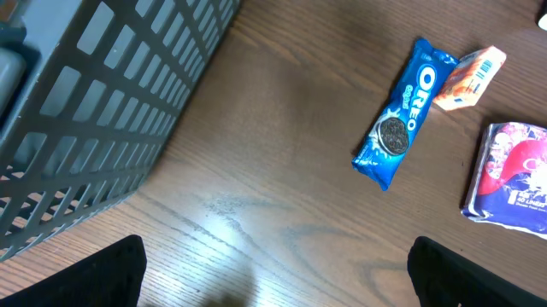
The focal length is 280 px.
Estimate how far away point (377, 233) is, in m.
0.367
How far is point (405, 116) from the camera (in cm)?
34.4
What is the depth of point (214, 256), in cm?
36.4
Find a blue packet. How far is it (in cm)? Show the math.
Location: (432, 64)
Edges: (368, 175), (438, 50)
Size in the image = √((438 - 368)² + (175 - 50)²) = 143 px
Actual size ≈ 18.9 cm
Depth = focal length × actual size / size in the image = 280 × 18.9 / 143 = 37.0 cm
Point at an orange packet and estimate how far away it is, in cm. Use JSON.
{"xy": [464, 88], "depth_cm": 32.4}
